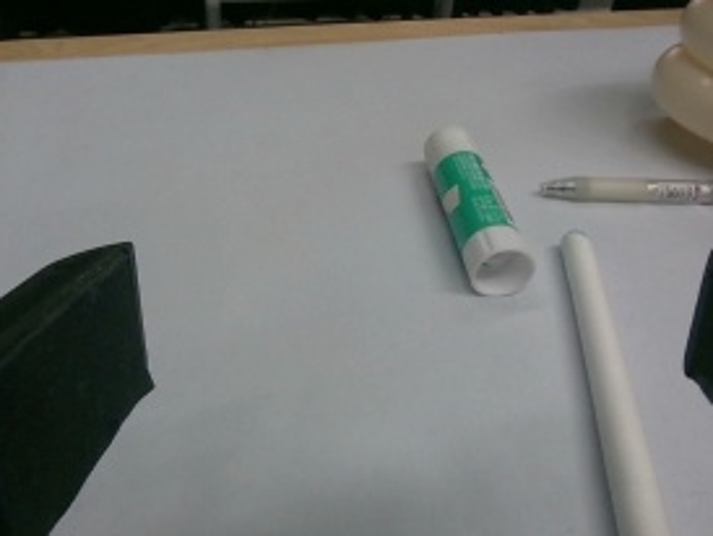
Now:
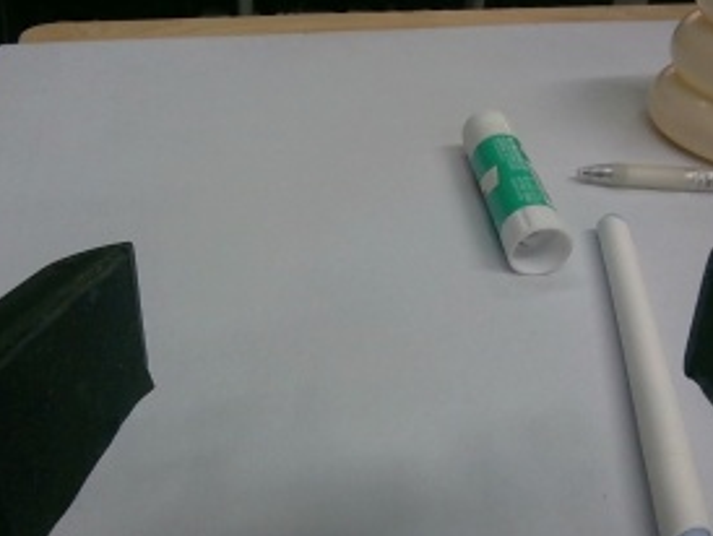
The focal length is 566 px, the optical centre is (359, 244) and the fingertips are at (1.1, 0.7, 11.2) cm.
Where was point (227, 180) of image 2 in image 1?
[184, 203]
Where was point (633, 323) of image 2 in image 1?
[597, 345]
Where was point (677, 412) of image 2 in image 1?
[641, 439]
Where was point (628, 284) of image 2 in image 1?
[591, 304]
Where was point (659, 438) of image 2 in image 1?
[623, 466]
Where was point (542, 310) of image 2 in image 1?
[506, 333]
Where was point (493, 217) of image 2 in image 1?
[455, 237]
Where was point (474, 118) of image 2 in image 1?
[436, 134]
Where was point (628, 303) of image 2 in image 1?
[591, 323]
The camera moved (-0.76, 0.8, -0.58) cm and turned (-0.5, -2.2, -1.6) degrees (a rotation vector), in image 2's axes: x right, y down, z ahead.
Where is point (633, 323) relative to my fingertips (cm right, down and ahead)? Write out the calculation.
Match in image 1: (597, 345)
Lens distortion: small
Without the rotation = (597, 345) rotated by (0.5, 2.2, 1.6) degrees = (620, 349)
Shift in y = 349 - 323 = 26 px
Pixels from centre = 349 - 244 = 105 px
Depth = (focal length * move down - pixels from centre * move ahead) / shift = (566 * 0.8 - 105 * (-0.58)) / 26 = (452.8 - (-60.9)) / 26 = 513.7 / 26 = 19.8 cm
Right of the camera = (x - centre x) * depth / focal length = (633 - 359) * 19.8 / 566 = 9.6 cm
Down from the camera = (y - centre y) * depth / focal length = (323 - 244) * 19.8 / 566 = 2.8 cm
Offset = (right, down, depth) - fingertips = (9.6, 2.8, 19.8) - (1.1, 0.7, 11.2) = (8.5, 2.1, 8.6) cm
Between the fingers? no
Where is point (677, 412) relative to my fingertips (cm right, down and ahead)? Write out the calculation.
Match in image 1: (641, 439)
Lens distortion: small
Without the rotation = (641, 439) rotated by (0.5, 2.2, 1.6) degrees = (662, 446)
Shift in y = 446 - 412 = 34 px
Pixels from centre = 446 - 244 = 202 px
Depth = (focal length * move down - pixels from centre * move ahead) / shift = (566 * 0.8 - 202 * (-0.58)) / 34 = (452.8 - (-117.16)) / 34 = 569.96 / 34 = 16.8 cm
Right of the camera ~ 9.6 cm
Down from the camera ~ 5.0 cm
Offset = (right, down, depth) - fingertips = (9.6, 5.0, 16.8) - (1.1, 0.7, 11.2) = (8.5, 4.3, 5.6) cm
Between the fingers? no
